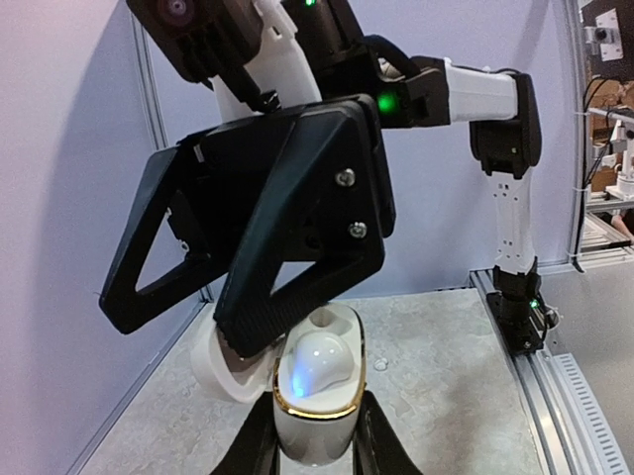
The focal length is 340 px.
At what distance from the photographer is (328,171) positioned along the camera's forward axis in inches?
3.85

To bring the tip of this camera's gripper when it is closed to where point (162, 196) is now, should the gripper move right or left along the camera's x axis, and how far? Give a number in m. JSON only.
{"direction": "left", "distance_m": 0.060}

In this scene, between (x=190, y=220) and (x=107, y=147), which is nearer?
(x=190, y=220)

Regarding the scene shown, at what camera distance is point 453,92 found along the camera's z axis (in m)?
0.263

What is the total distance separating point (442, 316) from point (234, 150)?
0.643m

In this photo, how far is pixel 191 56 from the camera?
107mm

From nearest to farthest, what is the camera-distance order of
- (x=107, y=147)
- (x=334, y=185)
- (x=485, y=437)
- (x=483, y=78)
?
(x=334, y=185) → (x=483, y=78) → (x=485, y=437) → (x=107, y=147)

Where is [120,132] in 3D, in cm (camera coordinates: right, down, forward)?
(-44.5, -23.2, 66.2)

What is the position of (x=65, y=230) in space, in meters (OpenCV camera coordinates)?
(-0.456, -0.006, 0.504)

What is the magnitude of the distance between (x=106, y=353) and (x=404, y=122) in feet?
2.191

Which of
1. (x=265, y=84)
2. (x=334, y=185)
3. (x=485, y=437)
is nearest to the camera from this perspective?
(x=334, y=185)

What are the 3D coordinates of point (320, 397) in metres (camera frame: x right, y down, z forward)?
(0.001, 0.037, 0.070)

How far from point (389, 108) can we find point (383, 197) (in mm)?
107

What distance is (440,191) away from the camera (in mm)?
735

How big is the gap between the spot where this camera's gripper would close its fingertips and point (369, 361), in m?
0.533

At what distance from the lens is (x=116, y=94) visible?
64.2 cm

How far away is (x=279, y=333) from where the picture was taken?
0.086m

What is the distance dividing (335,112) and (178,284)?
8.9cm

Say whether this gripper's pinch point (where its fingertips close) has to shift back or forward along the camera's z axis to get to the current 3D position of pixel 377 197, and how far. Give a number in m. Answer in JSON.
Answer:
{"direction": "forward", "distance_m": 0.031}

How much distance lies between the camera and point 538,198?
0.682 meters

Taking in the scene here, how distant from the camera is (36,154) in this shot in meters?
0.439

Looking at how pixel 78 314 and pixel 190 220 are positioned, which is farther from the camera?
pixel 78 314

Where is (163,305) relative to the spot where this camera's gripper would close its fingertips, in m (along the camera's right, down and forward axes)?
(-0.058, -0.025, 0.026)

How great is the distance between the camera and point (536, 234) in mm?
715

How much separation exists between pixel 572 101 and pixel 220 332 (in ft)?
2.817

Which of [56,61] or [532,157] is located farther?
[56,61]

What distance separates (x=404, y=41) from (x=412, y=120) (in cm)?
53.3
